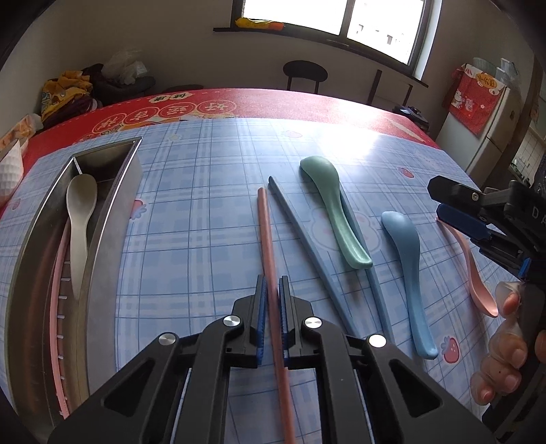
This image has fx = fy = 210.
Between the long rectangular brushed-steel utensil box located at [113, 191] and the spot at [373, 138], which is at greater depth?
the spot at [373, 138]
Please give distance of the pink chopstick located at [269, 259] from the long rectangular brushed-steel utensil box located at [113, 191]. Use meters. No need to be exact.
0.12 meters
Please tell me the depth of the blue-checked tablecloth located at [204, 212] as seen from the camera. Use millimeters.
163 millimeters
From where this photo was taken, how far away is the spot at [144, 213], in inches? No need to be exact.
6 inches
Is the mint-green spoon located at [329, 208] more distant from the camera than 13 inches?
no
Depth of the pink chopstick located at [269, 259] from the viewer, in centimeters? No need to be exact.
14 centimeters
